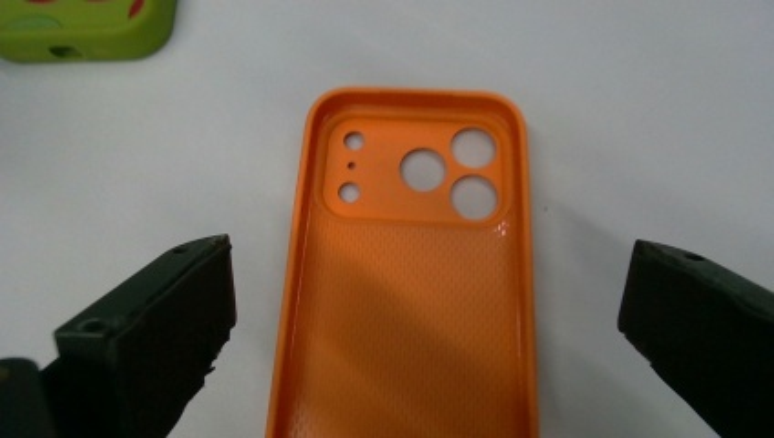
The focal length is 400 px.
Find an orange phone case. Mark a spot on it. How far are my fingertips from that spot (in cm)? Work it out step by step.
Where the fingertips would meet: at (418, 249), depth: about 11.2 cm
Orange phone case: at (411, 274), depth: about 12.9 cm
Forward = object depth - fingertip depth = 12.9 - 11.2 = 1.7 cm
Right of the fingertips: about -0.1 cm
Down from the fingertips: about 1.0 cm
Total distance = sqrt(forward^2 + right^2 + down^2) = sqrt(1.7^2 + (-0.1)^2 + 1.0^2) = 2.0 cm
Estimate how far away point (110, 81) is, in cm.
15.9
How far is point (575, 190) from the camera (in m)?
0.137
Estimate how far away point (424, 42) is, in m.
0.159
